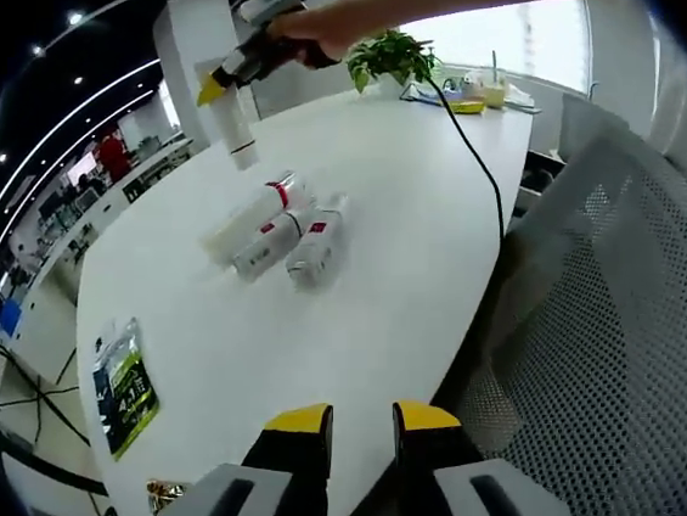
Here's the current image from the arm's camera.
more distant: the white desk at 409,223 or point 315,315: The white desk at 409,223
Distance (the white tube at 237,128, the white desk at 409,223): 0.268 m
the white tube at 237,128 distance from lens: 0.308 m
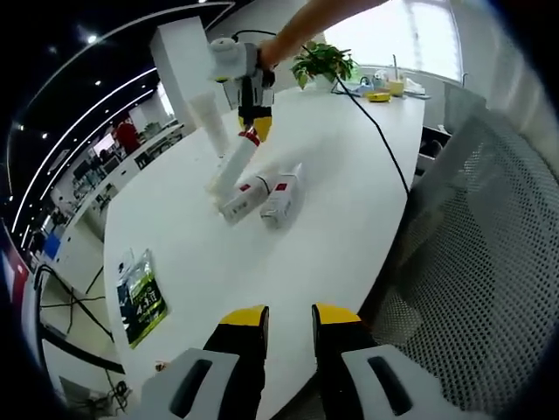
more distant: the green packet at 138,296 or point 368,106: Point 368,106
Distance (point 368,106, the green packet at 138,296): 0.876 m
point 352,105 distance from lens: 0.600 m
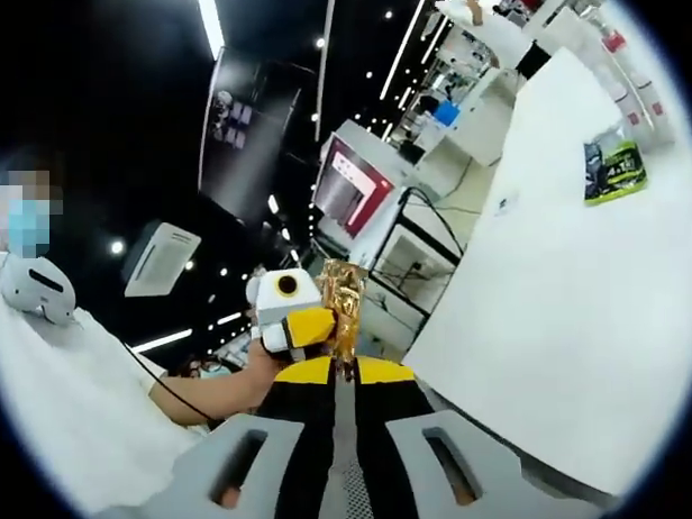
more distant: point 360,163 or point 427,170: Point 427,170
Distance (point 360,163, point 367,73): 4.722 m
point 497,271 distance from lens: 0.336 m
